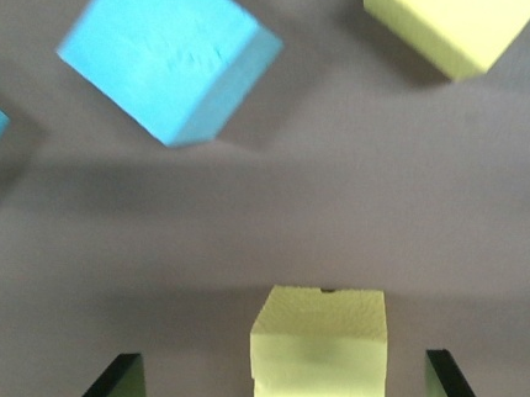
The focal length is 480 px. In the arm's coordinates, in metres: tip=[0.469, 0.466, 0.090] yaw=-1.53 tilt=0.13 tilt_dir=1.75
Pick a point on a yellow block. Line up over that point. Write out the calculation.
Yellow block: pixel (321, 371)
Spot straight below the gripper: (317, 271)
Gap right in the picture: about 0.008 m
Gap up in the picture: about -0.024 m
Picture right, in the arm's axes = (cos(yaw), sin(yaw)) = (cos(-1.53), sin(-1.53)) = (0.041, -0.999)
Picture up, in the arm's axes = (-sin(yaw), cos(yaw)) = (0.999, 0.041)
Move = gap right * picture right + gap up * picture up = 0.008 * (0.041, -0.999) + (-0.024) * (0.999, 0.041) = (-0.024, -0.009) m
Target = tip + move = (0.469, 0.466) + (-0.024, -0.009) = (0.445, 0.457) m
Length of the move = sqrt((-0.024)^2 + (-0.009)^2) = 0.026 m
Lined up already (within 0.02 m)? 0.026 >= 0.02, so no
